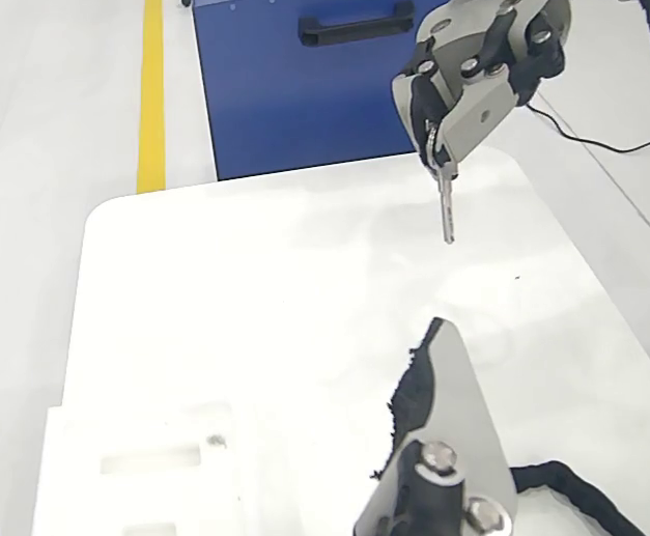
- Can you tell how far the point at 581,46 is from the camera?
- Roughly 217.3 centimeters from the viewpoint.
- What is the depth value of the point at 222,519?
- 39.8 centimeters, roughly.
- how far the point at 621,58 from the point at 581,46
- Just about 14.3 centimeters.
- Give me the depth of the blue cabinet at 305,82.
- Its depth is about 72.8 centimeters.
